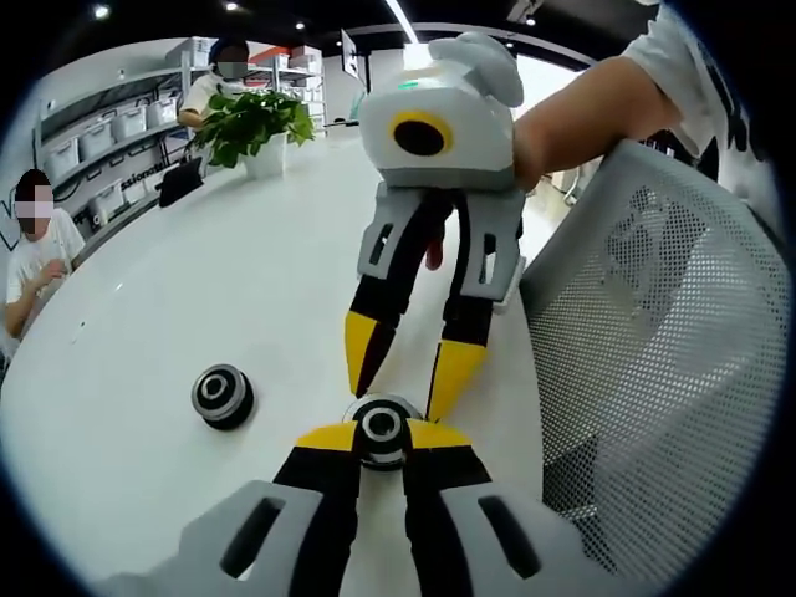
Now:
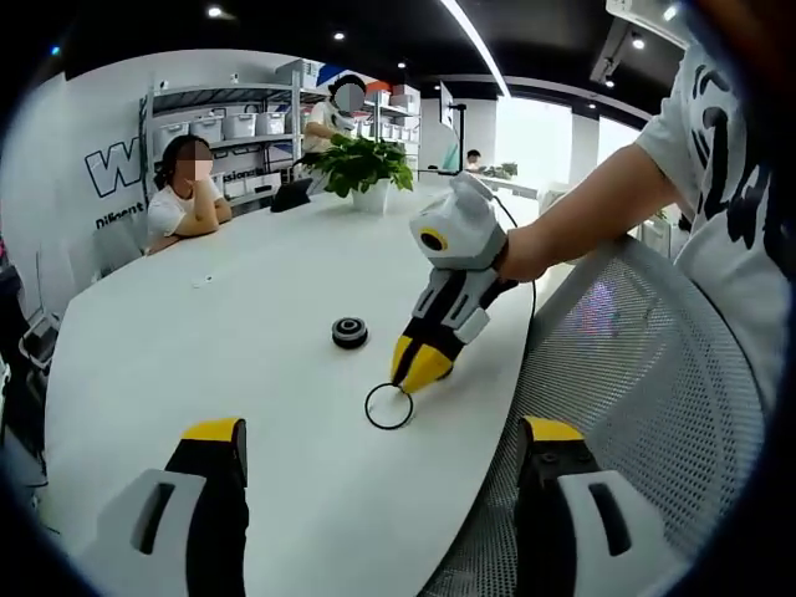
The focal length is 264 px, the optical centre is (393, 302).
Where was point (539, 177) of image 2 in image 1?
hidden
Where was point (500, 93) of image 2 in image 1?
[408, 41]
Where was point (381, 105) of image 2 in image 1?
[279, 69]
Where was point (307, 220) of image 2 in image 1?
[198, 205]
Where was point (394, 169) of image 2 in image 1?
[289, 120]
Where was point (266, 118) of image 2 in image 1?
[156, 108]
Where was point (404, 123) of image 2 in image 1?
[306, 84]
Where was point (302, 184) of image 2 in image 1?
[192, 166]
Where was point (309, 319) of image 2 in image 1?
[173, 371]
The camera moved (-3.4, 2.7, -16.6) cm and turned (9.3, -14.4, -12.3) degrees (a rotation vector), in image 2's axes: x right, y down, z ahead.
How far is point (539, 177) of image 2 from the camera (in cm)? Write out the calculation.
In image 1: hidden, so can't triangulate
Depth ≈ 413.1 cm
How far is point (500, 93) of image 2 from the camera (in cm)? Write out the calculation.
In image 1: (408, 41)
Lens distortion: too large to triangulate
Depth ≈ 366.9 cm
